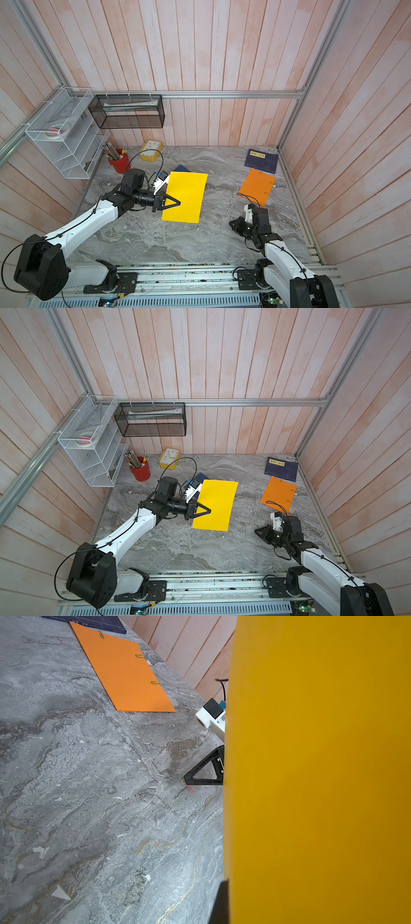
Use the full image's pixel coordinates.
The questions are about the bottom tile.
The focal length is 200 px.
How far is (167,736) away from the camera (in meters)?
0.472

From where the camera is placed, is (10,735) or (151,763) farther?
(151,763)

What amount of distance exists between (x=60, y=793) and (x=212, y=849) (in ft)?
0.815

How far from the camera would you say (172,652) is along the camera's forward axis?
24.52 inches

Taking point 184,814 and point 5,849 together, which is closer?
point 5,849

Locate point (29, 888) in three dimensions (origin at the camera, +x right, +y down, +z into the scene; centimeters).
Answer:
(-17.6, 11.3, 22.6)

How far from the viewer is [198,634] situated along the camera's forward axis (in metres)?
0.576

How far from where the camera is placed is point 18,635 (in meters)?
0.381

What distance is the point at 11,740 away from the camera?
0.290 metres

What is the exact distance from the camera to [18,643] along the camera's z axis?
37.0 centimetres

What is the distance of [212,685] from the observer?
2.098ft

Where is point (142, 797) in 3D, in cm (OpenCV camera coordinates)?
(-10.3, 4.4, 35.4)

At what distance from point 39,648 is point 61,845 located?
333 mm

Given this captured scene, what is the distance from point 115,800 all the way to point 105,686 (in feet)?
0.771

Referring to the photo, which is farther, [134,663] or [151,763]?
[134,663]

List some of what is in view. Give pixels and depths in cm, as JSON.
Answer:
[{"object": "reddish paperclip", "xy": [192, 791], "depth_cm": 42.7}]

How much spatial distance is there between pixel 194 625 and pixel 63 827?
54.7 centimetres

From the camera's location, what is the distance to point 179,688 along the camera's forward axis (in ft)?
2.011
